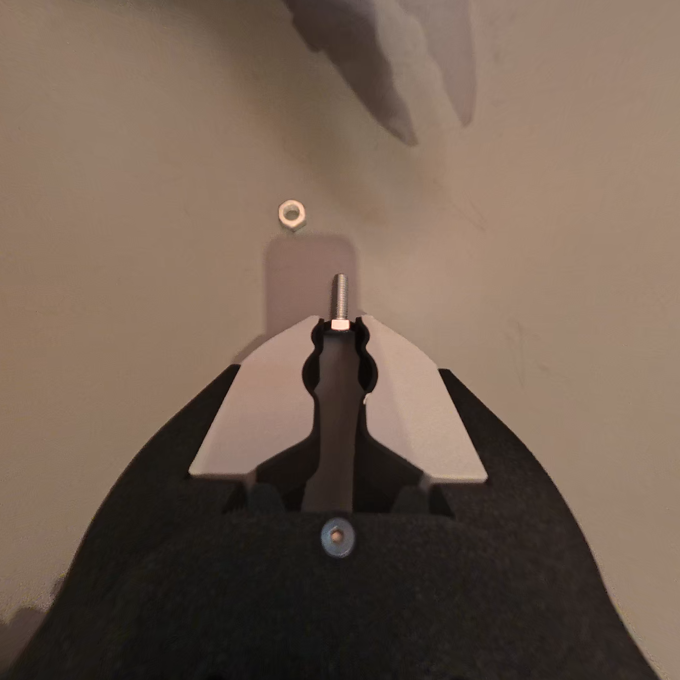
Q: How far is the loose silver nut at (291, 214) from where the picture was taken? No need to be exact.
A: 15 centimeters.
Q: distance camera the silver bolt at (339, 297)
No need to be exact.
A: 14 centimeters.
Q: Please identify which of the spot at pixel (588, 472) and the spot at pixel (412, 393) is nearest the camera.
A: The spot at pixel (412, 393).
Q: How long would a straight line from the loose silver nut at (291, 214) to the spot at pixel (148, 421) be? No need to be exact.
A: 13 centimeters.
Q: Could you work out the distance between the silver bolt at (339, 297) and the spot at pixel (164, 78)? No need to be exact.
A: 15 centimeters.
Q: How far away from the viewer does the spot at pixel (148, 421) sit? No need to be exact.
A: 14 centimeters.
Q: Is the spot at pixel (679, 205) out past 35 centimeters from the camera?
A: No.
